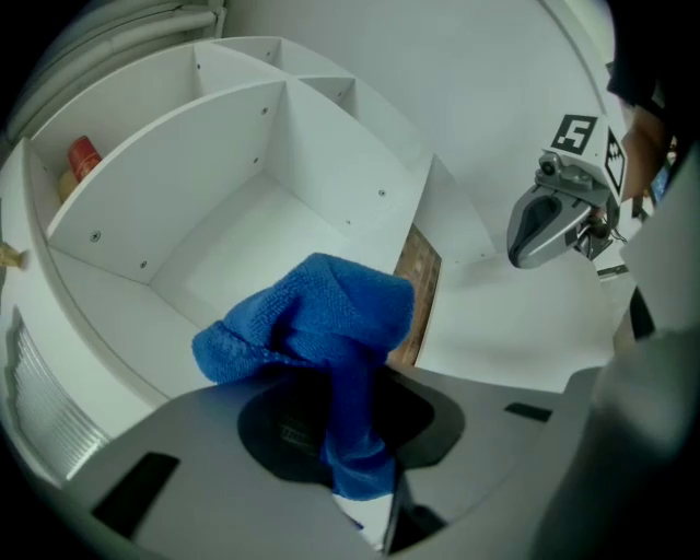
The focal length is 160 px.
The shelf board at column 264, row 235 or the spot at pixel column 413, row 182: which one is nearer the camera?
spot at pixel column 413, row 182
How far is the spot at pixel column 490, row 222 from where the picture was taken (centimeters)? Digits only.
49.8
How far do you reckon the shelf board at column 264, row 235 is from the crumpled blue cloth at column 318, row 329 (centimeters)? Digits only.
35.4
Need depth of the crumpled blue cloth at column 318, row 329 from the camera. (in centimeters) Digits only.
7.2
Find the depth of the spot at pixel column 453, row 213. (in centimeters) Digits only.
54.8
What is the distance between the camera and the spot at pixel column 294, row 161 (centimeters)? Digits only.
31.3
